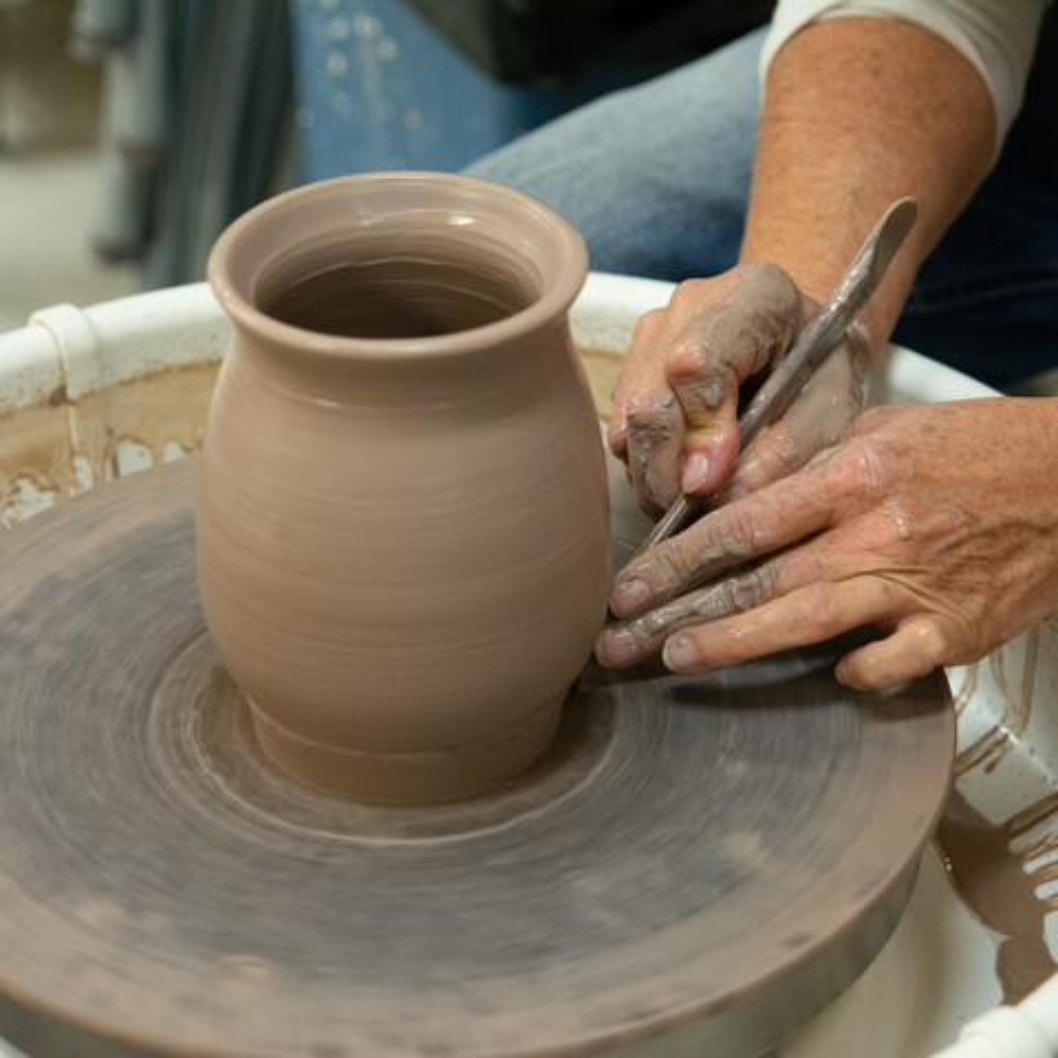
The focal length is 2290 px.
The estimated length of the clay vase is 195 millimeters.
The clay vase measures 126 millimeters across.
